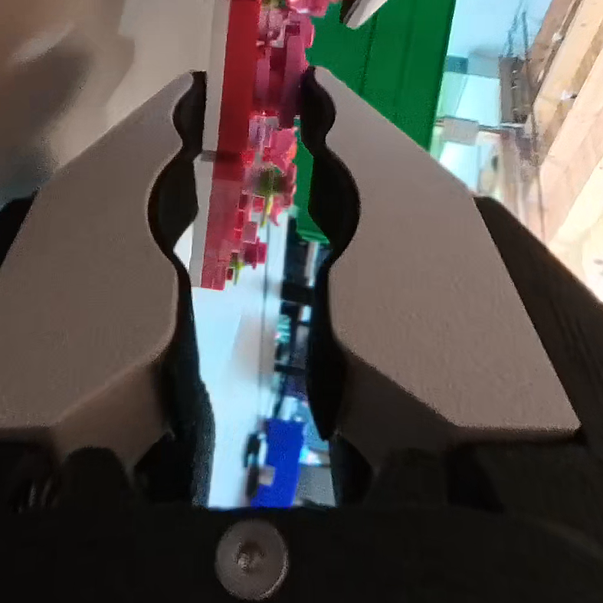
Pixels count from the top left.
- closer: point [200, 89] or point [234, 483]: point [200, 89]
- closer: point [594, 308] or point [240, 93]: point [594, 308]
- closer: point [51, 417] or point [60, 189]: point [51, 417]
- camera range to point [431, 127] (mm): 392
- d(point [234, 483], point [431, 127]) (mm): 858
